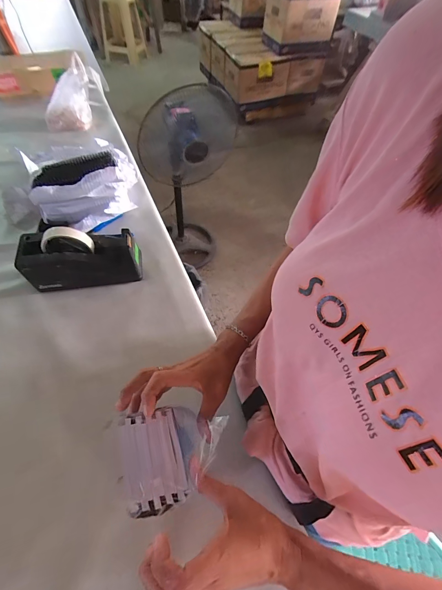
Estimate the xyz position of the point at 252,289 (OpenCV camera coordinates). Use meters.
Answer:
(0.168, -0.029, 1.542)

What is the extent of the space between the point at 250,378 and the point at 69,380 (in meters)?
0.28

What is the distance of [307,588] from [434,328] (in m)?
0.26

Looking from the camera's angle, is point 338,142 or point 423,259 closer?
point 423,259

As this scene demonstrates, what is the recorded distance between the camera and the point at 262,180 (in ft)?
6.19

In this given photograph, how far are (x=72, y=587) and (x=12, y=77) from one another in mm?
1266

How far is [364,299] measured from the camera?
20.9 centimetres

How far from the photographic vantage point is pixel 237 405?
1.519 ft

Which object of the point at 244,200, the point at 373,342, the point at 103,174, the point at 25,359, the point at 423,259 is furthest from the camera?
the point at 244,200

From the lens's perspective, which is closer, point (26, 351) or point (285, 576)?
point (285, 576)

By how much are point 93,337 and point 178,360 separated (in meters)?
0.15

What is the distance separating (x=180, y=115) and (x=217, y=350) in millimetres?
965

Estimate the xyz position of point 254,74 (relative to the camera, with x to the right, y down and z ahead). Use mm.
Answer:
(224, -1463, 1931)

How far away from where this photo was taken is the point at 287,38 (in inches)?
67.77

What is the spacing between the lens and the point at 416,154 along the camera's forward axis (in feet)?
0.60

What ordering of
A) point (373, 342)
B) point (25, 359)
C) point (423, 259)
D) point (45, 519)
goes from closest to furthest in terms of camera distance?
point (423, 259)
point (373, 342)
point (45, 519)
point (25, 359)

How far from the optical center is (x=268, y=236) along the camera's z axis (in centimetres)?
170.5

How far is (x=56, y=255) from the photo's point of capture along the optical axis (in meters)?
0.51

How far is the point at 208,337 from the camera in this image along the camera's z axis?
521 mm

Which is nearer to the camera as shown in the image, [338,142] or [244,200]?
[338,142]

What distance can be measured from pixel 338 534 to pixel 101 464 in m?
0.31

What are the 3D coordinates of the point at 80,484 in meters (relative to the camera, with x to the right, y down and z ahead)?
(-0.189, 0.255, 0.391)

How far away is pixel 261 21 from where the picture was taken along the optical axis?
191.7 centimetres
